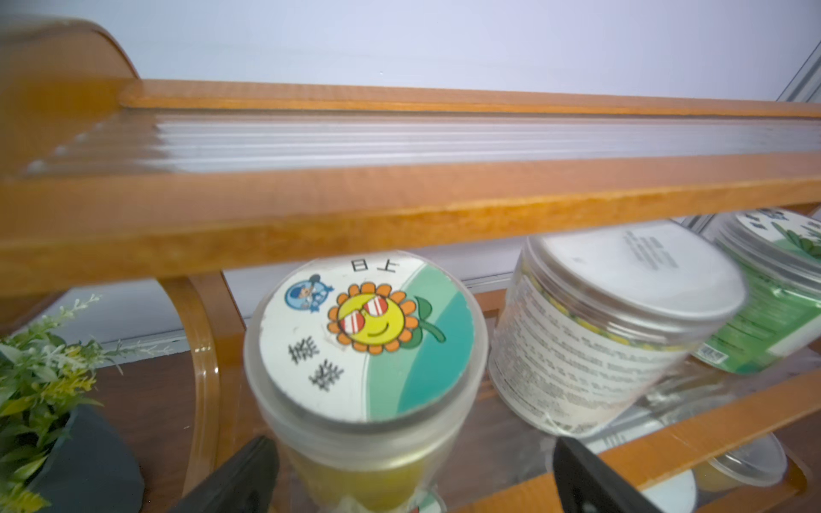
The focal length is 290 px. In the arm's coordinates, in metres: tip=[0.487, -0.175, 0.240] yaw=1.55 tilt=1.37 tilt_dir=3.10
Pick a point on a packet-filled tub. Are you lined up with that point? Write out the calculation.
Packet-filled tub: at (620, 296)
Where the gripper would land if lowered vertically: (411, 440)
Gap right in the picture ~ 0.076 m
Gap up in the picture ~ 0.038 m
Picture right, in the arm's axes = (cos(yaw), sin(yaw)) = (cos(1.55), sin(1.55)) = (0.021, 1.000)
Picture up, in the arm's axes = (-sin(yaw), cos(yaw)) = (-1.000, 0.021)
Move = gap right * picture right + gap up * picture up = 0.076 * (0.021, 1.000) + 0.038 * (-1.000, 0.021) = (-0.036, 0.077) m
New position = tip + move = (0.487, -0.175) + (-0.036, 0.077) = (0.451, -0.098) m
Distance to move = sqrt((-0.036)**2 + 0.077**2) = 0.085 m
Lined up (within 0.02 m)? 0.085 >= 0.02, so no
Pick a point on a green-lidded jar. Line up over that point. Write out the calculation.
Green-lidded jar: at (748, 346)
Where the gripper would land if lowered vertically: (411, 440)
Gap right in the picture ~ 0.227 m
Gap up in the picture ~ 0.079 m
Picture right, in the arm's axes = (cos(yaw), sin(yaw)) = (cos(1.55), sin(1.55)) = (0.021, 1.000)
Picture up, in the arm's axes = (-sin(yaw), cos(yaw)) = (-1.000, 0.021)
Move = gap right * picture right + gap up * picture up = 0.227 * (0.021, 1.000) + 0.079 * (-1.000, 0.021) = (-0.074, 0.229) m
New position = tip + move = (0.487, -0.175) + (-0.074, 0.229) = (0.413, 0.054) m
Distance to move = sqrt((-0.074)**2 + 0.229**2) = 0.241 m
Lined up before moving (within 0.02 m)? 0.241 >= 0.02, so no
